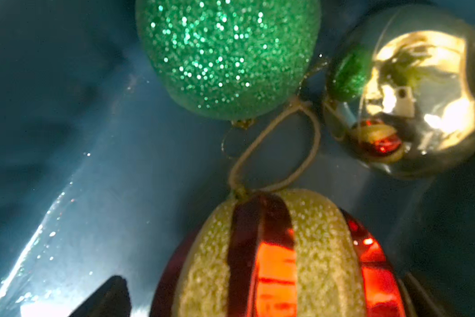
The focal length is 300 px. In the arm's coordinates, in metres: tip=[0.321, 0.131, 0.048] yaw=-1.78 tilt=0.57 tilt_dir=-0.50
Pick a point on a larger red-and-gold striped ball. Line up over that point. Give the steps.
Larger red-and-gold striped ball: pixel (278, 297)
Where the gripper would land: (260, 295)
Offset right in the image ≈ 0.000 m
Offset up in the image ≈ 0.011 m
Image right, in the arm's axes = (cos(yaw), sin(yaw)) = (cos(-1.78), sin(-1.78)) = (-0.208, -0.978)
Image up, in the arm's axes = (-sin(yaw), cos(yaw)) = (0.978, -0.208)
Move = offset right × image right + offset up × image up = 0.000 × (-0.208, -0.978) + 0.011 × (0.978, -0.208) = (0.011, -0.002) m
Target = tip + move = (0.321, 0.131) + (0.011, -0.002) = (0.332, 0.129) m
Distance to move = √(0.011² + (-0.002)²) = 0.011 m
Lined up before moving (within 0.02 m)? 0.011 < 0.02, so yes
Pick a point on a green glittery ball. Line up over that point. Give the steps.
Green glittery ball: pixel (226, 17)
Where the gripper would land: (260, 295)
Offset right in the image ≈ -0.013 m
Offset up in the image ≈ 0.079 m
Image right, in the arm's axes = (cos(yaw), sin(yaw)) = (cos(-1.78), sin(-1.78)) = (-0.208, -0.978)
Image up, in the arm's axes = (-sin(yaw), cos(yaw)) = (0.978, -0.208)
Move = offset right × image right + offset up × image up = -0.013 × (-0.208, -0.978) + 0.079 × (0.978, -0.208) = (0.080, -0.004) m
Target = tip + move = (0.321, 0.131) + (0.080, -0.004) = (0.401, 0.127) m
Distance to move = √(0.080² + (-0.004)²) = 0.080 m
Lined up before moving (within 0.02 m)? 0.080 ≥ 0.02, so no
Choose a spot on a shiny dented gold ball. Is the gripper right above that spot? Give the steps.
Shiny dented gold ball: pixel (415, 90)
Where the gripper would land: (260, 295)
Offset right in the image ≈ 0.050 m
Offset up in the image ≈ 0.062 m
Image right, in the arm's axes = (cos(yaw), sin(yaw)) = (cos(-1.78), sin(-1.78)) = (-0.208, -0.978)
Image up, in the arm's axes = (-sin(yaw), cos(yaw)) = (0.978, -0.208)
Move = offset right × image right + offset up × image up = 0.050 × (-0.208, -0.978) + 0.062 × (0.978, -0.208) = (0.050, -0.062) m
Target = tip + move = (0.321, 0.131) + (0.050, -0.062) = (0.371, 0.069) m
Distance to move = √(0.050² + (-0.062)²) = 0.080 m
Lined up (within 0.02 m)? 0.080 ≥ 0.02, so no
